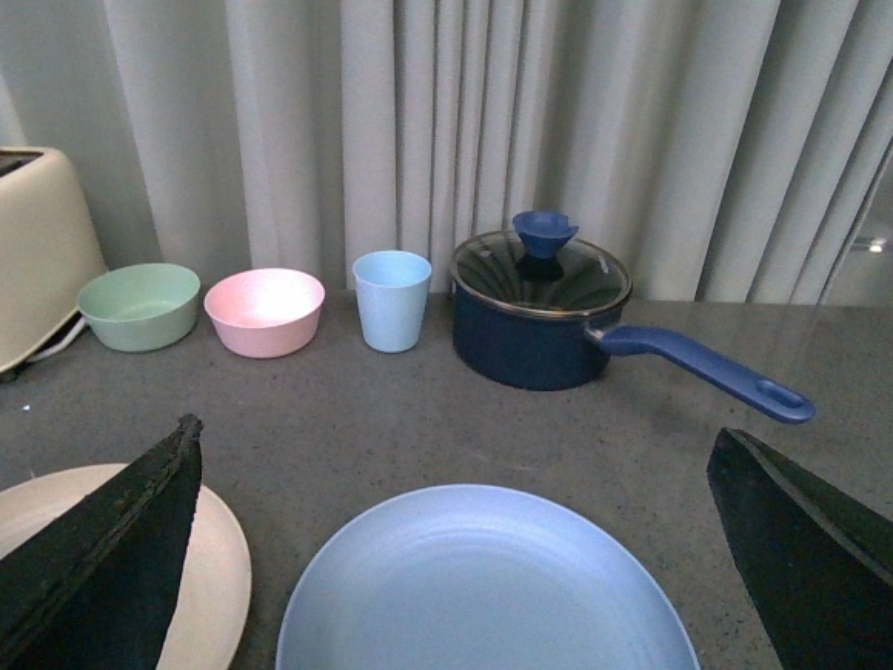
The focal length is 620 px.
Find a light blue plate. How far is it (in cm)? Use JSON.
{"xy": [453, 576], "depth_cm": 38.6}
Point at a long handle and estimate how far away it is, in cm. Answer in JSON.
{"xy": [758, 391], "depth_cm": 41.5}
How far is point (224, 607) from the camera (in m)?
0.345
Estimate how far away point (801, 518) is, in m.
0.080
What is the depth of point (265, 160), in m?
0.630
